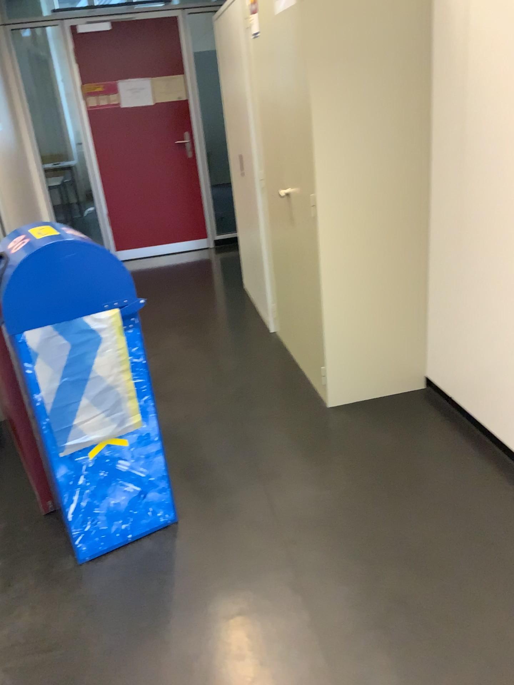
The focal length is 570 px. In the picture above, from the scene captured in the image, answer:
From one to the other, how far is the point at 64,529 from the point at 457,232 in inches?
74.4

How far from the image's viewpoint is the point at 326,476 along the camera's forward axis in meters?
2.23

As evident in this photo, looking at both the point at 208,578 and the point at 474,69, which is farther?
the point at 474,69

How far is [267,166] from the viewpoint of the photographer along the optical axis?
3045 mm

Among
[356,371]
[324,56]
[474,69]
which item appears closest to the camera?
[474,69]

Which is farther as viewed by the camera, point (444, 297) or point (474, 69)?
point (444, 297)

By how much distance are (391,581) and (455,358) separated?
3.52ft

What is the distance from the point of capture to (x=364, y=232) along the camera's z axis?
2436 millimetres

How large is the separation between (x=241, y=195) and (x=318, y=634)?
9.72 ft

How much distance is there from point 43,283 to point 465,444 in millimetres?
1738

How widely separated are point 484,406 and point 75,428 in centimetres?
155

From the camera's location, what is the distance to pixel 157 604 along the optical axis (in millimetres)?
1737

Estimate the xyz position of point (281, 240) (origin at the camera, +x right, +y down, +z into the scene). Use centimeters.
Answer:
(14, -51, 309)

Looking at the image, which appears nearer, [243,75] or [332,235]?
[332,235]

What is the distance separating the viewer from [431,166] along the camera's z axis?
238 centimetres

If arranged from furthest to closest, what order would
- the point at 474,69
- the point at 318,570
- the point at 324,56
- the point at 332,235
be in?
the point at 332,235 → the point at 324,56 → the point at 474,69 → the point at 318,570

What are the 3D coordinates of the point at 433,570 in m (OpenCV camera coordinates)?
(0.54, 0.72, 1.75)

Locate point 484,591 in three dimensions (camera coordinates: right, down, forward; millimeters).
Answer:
(665, 746, 1657)

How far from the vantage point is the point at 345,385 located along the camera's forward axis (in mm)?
2695

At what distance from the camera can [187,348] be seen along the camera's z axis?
3.50 meters

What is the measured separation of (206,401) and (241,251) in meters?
1.65

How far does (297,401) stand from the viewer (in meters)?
2.80

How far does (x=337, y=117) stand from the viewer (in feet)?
7.31
